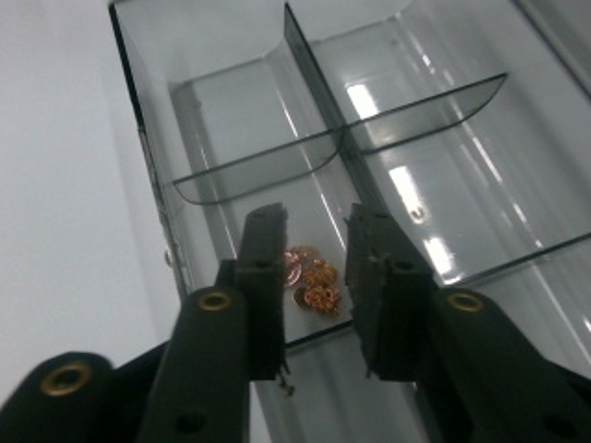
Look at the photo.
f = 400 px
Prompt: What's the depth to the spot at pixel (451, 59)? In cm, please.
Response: 17.3 cm

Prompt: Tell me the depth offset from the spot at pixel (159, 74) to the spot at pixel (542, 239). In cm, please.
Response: -2.9 cm

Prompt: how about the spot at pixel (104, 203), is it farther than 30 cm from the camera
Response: nope

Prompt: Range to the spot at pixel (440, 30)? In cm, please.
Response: 17.9 cm

